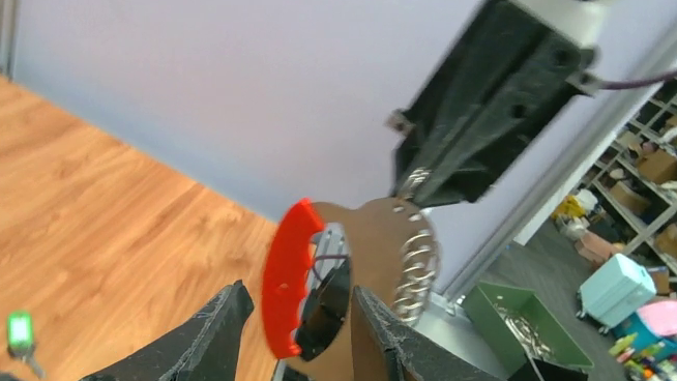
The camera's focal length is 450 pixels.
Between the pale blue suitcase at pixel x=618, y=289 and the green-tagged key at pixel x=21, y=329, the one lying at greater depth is the pale blue suitcase.
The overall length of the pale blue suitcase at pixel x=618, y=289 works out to 54 cm.
